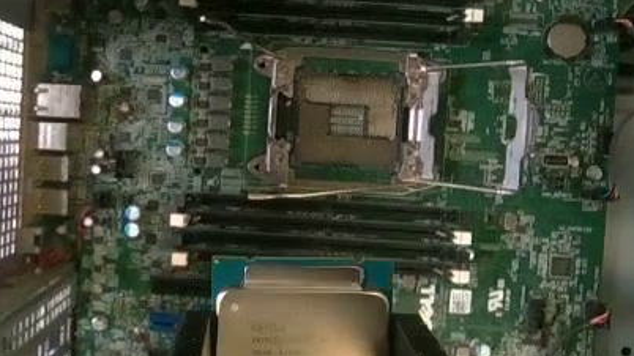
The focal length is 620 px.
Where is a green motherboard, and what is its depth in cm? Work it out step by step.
Position in the image: (290, 101)
Edges: (73, 168), (607, 179)
Size in pixels = √((607 - 73)² + (179 - 168)²) = 534 px
True size ≈ 28.8 cm
Depth = focal length · true size / size in pixels = 620 · 28.8 / 534 = 33.4 cm
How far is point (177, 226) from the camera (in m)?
0.323
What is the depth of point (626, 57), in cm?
34.0
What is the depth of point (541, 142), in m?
0.332
